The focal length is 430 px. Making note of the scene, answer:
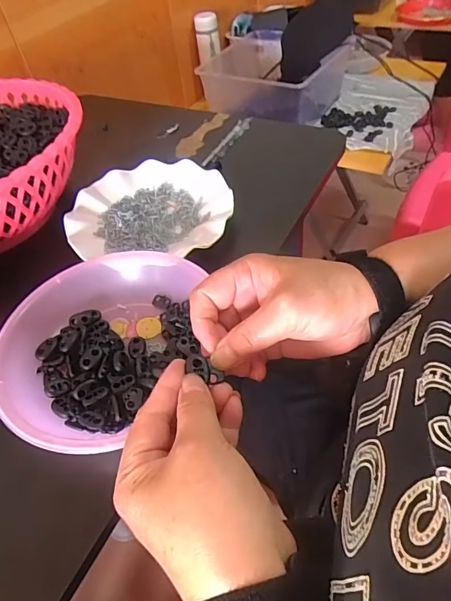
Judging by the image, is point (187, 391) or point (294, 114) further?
point (294, 114)

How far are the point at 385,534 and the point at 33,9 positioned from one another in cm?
97.9

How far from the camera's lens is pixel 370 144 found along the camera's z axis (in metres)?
0.95

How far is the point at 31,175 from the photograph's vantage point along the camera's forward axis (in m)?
0.42

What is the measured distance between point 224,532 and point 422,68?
1.31 metres

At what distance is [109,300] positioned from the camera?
0.41 metres

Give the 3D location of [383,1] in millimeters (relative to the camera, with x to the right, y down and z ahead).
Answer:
(557, -1050, 1508)

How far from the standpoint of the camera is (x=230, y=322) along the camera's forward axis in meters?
0.30

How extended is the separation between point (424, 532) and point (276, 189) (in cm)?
50.2

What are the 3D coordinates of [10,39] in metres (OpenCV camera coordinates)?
(-0.359, -0.435, 0.715)

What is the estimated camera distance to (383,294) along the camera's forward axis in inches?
10.62

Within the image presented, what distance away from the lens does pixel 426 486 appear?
155 mm

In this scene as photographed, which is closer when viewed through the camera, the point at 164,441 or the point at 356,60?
the point at 164,441

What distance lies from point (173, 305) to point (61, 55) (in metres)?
0.68

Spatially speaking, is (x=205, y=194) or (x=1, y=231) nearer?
(x=1, y=231)

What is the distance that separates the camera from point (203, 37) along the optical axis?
1046mm

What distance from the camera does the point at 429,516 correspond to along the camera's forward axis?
0.486 ft

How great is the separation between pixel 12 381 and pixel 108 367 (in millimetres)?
74

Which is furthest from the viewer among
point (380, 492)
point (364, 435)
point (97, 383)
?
point (97, 383)

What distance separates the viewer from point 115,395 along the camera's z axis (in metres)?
0.33

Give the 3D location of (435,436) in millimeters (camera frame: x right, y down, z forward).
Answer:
(74, 48, 151)

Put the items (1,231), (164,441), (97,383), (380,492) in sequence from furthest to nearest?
(1,231) > (97,383) > (164,441) > (380,492)

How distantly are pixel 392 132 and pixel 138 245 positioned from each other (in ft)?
2.51
